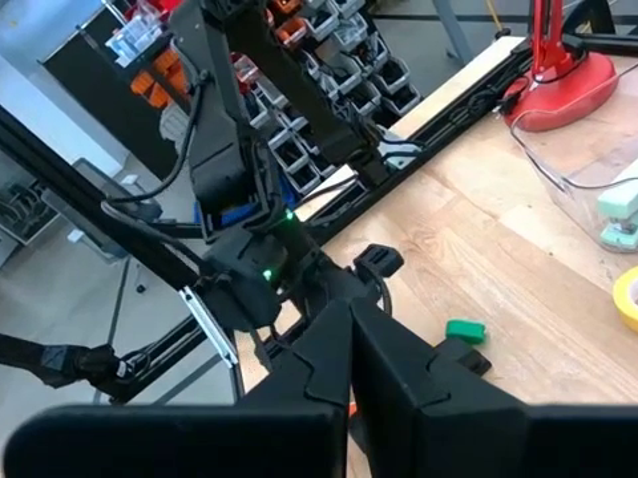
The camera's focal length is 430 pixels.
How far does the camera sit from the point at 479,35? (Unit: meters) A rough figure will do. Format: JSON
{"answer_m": 2.77}
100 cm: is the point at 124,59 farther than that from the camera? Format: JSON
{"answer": true}
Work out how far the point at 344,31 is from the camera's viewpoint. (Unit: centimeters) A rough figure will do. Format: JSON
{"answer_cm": 213}
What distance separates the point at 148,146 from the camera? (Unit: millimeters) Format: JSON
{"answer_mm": 4198}
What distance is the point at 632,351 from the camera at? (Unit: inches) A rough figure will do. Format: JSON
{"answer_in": 15}
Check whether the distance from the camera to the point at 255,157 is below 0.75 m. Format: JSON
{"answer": true}
